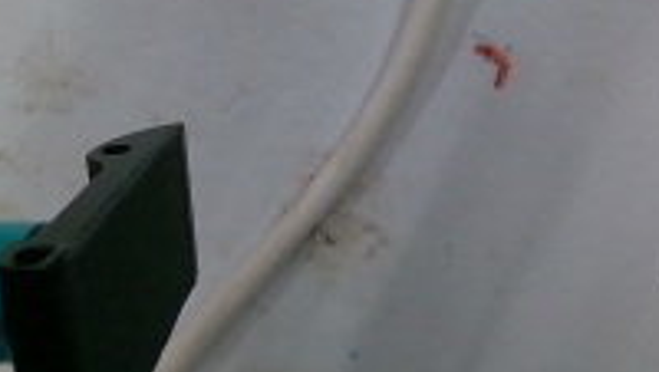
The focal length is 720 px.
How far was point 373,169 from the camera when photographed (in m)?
0.167

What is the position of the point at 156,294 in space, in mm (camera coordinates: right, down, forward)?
(-23, 14, 98)

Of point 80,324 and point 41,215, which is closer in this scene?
point 80,324

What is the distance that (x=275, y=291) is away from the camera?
173 mm

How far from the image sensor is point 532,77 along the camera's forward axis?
0.528ft

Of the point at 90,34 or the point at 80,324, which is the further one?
the point at 90,34

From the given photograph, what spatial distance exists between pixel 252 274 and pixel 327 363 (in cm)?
2.8

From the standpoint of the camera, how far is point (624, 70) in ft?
0.520

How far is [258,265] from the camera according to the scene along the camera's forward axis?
17.1 cm

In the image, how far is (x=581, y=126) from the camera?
161 millimetres

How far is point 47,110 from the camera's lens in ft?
0.573

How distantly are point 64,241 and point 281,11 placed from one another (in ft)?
0.336

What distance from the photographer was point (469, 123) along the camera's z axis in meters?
0.164

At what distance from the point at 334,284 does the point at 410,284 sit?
18 mm

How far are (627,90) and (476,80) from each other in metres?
0.035

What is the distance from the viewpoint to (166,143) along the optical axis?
0.359 feet

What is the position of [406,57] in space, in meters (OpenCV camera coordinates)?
(0.018, -0.029, 0.162)

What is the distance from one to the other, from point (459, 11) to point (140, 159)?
0.092 meters

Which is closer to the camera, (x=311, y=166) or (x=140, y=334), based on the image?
(x=140, y=334)

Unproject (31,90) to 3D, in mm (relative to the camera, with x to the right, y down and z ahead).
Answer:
(-71, -23, 174)
